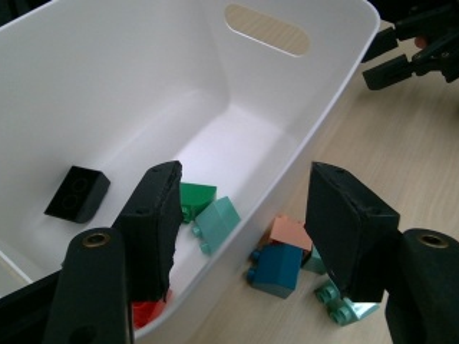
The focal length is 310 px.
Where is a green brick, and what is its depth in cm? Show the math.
Position in the image: (197, 195)
Edge pixels: (197, 184), (197, 215)
Size in the image = 215 - 184 = 31 px
Actual size ≈ 2.6 cm
Depth = focal length × actual size / size in the image = 310 × 2.6 / 31 = 26.0 cm
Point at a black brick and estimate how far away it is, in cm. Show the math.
Position in the image: (76, 194)
Edge pixels: (65, 219), (94, 171)
Size in the image = √((94 - 65)² + (219 - 171)²) = 56 px
Actual size ≈ 4.5 cm
Depth = focal length × actual size / size in the image = 310 × 4.5 / 56 = 24.9 cm
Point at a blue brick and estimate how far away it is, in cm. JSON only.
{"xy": [278, 265], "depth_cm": 22.7}
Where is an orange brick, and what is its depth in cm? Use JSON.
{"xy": [289, 231], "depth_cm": 24.1}
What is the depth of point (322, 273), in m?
0.250
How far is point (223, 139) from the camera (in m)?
0.321
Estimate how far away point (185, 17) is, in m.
0.288
